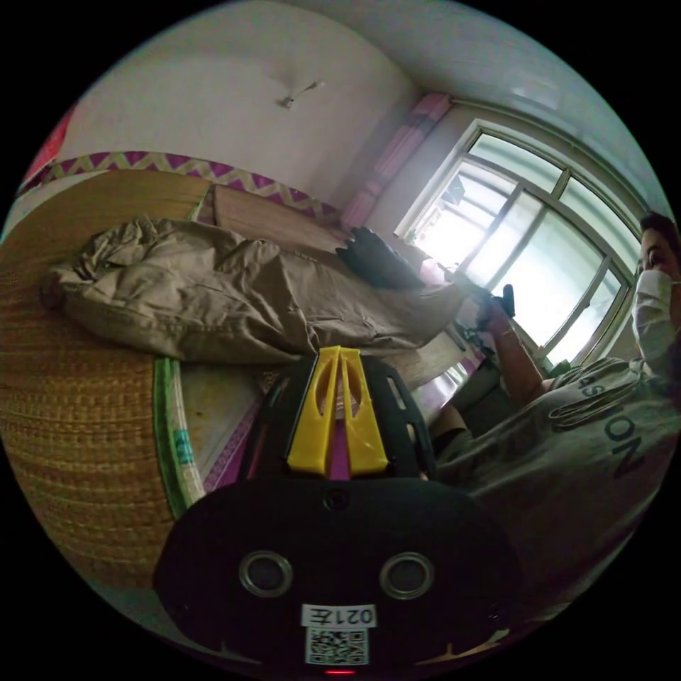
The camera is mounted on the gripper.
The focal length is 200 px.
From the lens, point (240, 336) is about 25.8 cm away.
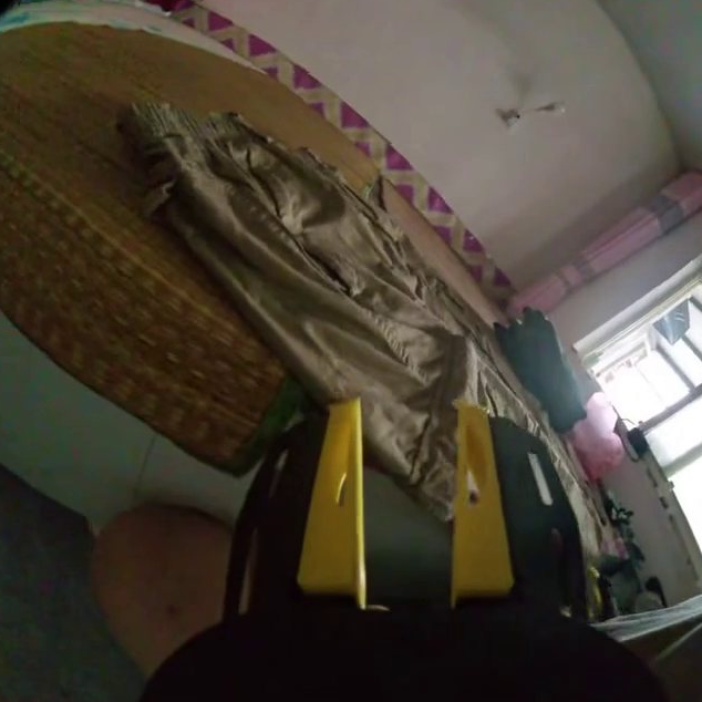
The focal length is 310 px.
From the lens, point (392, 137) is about 201.9 cm away.
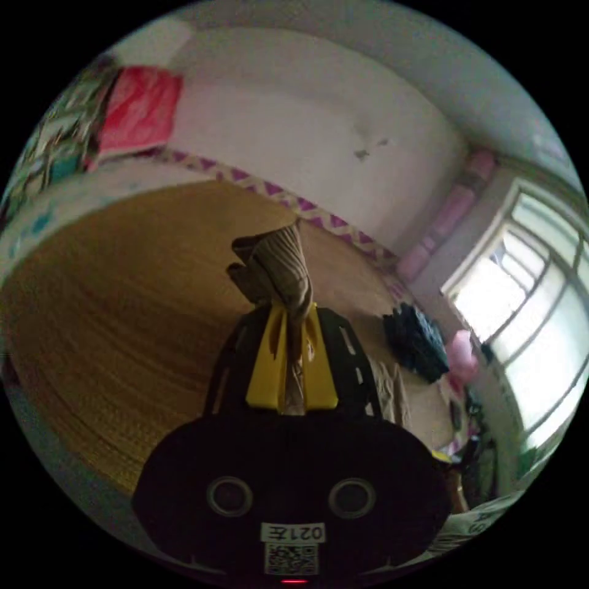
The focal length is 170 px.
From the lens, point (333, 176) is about 174.6 cm away.
